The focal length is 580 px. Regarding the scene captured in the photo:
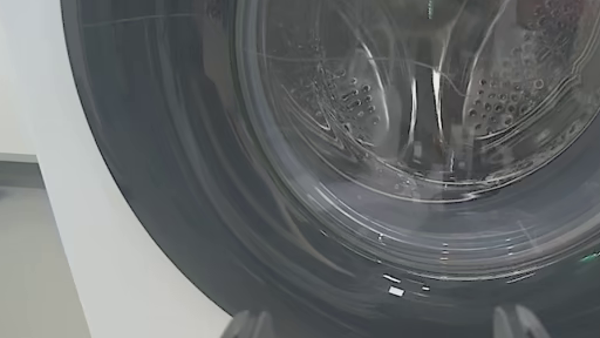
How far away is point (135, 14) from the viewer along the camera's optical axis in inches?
13.68

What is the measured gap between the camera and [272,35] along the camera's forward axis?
15.53 inches

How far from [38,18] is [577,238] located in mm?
384

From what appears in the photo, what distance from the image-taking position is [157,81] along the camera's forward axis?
36.9 centimetres

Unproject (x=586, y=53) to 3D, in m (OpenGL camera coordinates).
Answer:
(0.198, 0.080, -0.387)

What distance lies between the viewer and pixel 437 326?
0.418 meters

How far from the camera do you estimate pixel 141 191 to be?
0.401 meters

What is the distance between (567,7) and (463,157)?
0.132 m

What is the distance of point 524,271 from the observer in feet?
1.325

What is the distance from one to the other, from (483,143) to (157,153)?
9.39 inches

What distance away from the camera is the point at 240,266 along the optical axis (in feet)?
1.369

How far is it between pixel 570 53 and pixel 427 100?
4.15 inches

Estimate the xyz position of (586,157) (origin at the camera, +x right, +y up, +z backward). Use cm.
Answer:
(21.6, 0.8, -41.5)

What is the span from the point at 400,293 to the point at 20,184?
949 millimetres

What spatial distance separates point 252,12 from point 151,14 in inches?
2.48

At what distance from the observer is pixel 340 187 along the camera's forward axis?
0.445m

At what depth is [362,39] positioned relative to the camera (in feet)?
1.358

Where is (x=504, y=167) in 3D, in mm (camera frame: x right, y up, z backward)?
(161, 1, -442)
